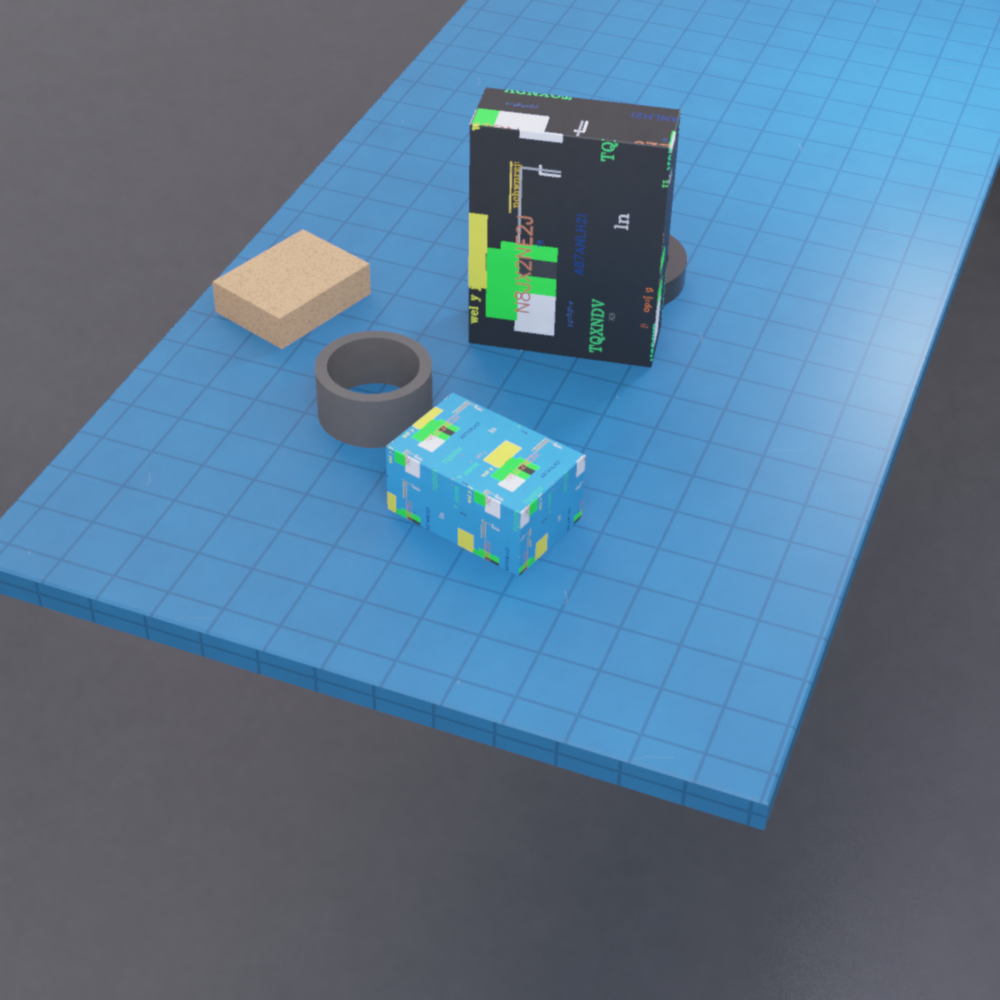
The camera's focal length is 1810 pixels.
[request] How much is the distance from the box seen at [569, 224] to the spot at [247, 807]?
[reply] ~3.2ft
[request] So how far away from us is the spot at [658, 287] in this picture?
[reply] ~4.9ft
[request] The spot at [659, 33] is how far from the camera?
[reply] ~6.6ft
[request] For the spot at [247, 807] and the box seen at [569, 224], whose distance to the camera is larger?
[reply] The spot at [247, 807]
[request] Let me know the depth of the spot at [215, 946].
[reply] ~6.6ft
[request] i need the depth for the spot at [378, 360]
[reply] ~5.0ft
